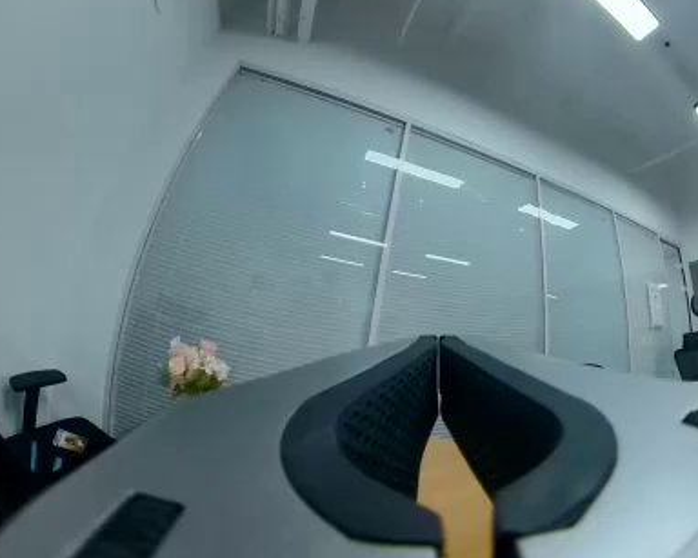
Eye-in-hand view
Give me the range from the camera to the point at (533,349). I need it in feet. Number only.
4.7
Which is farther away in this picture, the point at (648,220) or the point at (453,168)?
point at (648,220)
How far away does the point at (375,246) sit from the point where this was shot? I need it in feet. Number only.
4.5
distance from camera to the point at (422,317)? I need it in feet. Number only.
4.4
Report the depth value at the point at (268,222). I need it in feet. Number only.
4.2
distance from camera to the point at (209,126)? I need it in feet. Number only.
4.2
